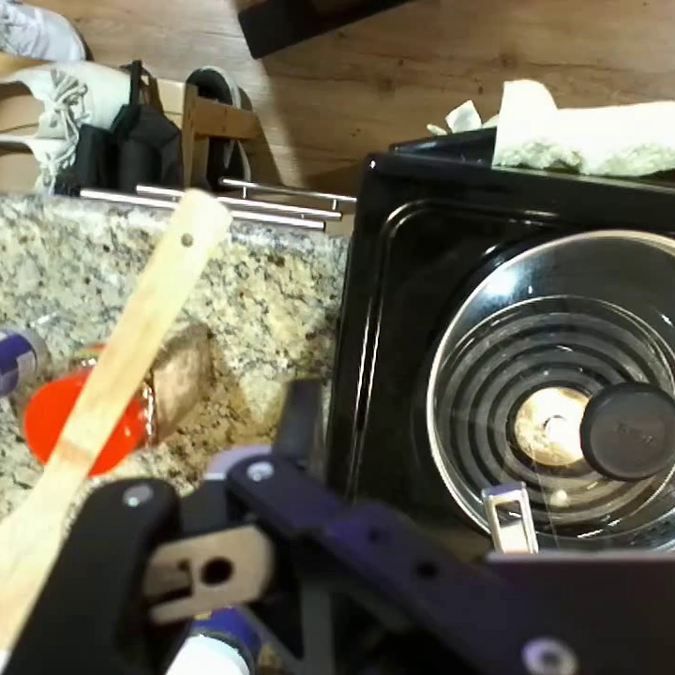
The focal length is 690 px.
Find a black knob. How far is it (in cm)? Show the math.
Pixel: (633, 430)
Opposite edges: (628, 383), (635, 481)
Span in the image = sqrt((635 - 628)^2 + (481 - 383)^2) = 98 px
True span ≈ 5.2 cm
Distance from the camera = focal length * true span / span in the image = 690 * 5.2 / 98 = 36.6 cm
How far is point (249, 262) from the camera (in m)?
0.48
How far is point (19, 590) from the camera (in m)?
0.37
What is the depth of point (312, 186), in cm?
130.3
